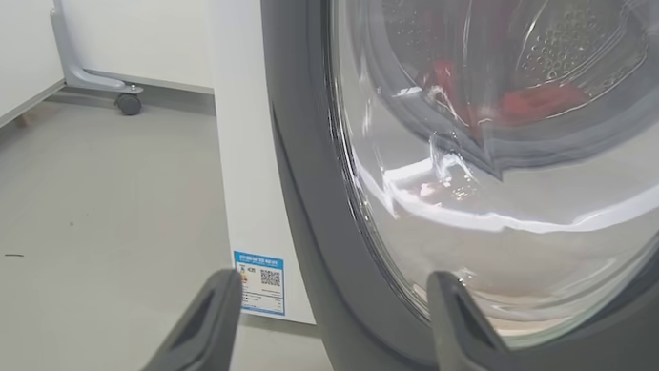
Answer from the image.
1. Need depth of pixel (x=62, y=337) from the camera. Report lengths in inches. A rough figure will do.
20 in
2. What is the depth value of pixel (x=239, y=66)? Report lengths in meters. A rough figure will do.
0.46 m
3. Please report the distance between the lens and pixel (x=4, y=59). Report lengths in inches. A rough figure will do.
37 in
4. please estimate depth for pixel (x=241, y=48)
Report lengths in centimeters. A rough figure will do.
45 cm
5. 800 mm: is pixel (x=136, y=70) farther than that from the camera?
yes
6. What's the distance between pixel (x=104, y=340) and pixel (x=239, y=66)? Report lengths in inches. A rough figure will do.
14 in
